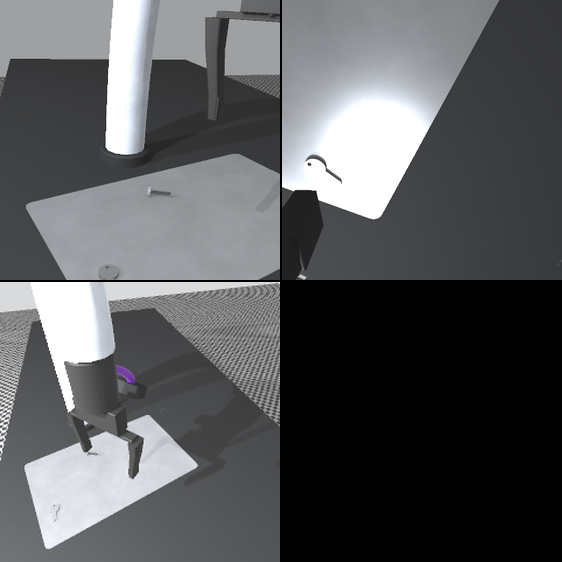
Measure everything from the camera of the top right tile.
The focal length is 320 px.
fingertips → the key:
22 centimetres
